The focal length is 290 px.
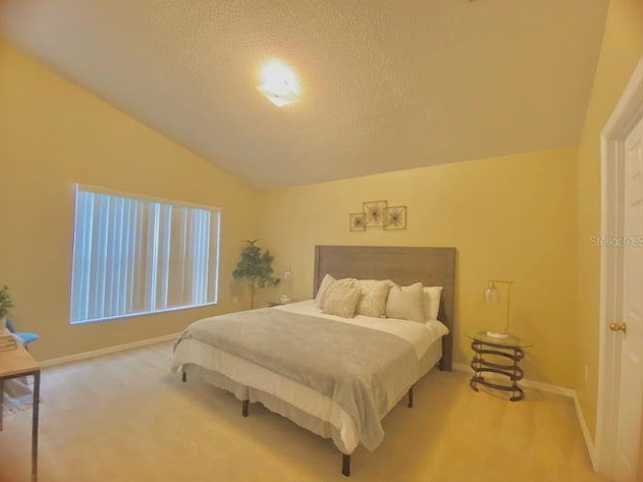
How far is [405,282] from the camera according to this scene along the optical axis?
367 cm

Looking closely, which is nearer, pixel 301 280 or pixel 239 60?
pixel 239 60

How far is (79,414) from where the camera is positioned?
2.24 metres

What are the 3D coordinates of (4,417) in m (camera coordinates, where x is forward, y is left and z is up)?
(2.15, 2.34, -1.30)

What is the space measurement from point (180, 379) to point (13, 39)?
3720 millimetres

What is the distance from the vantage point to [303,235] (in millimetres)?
4863

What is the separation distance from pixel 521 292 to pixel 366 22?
2.87 m

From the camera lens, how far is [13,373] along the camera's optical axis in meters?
1.44

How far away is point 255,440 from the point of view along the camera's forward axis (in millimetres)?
2012

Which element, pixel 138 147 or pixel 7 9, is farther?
pixel 138 147

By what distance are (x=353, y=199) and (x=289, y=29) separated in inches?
94.5

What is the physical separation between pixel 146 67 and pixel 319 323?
120 inches

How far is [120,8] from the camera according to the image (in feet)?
7.76

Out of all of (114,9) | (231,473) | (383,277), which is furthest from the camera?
(383,277)

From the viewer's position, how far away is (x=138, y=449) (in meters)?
1.87

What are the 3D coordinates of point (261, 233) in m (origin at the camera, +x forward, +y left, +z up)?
(5.49, 1.13, 0.13)

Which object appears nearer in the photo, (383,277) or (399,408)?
(399,408)

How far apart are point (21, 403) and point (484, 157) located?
15.9 ft

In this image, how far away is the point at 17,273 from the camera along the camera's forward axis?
297 cm

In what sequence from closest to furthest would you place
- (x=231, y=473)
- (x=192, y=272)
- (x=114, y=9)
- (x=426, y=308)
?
(x=231, y=473) < (x=114, y=9) < (x=426, y=308) < (x=192, y=272)

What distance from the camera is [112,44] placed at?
107 inches

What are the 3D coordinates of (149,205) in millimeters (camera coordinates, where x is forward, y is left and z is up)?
(3983, 2352, 485)

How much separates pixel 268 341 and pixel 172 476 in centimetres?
93
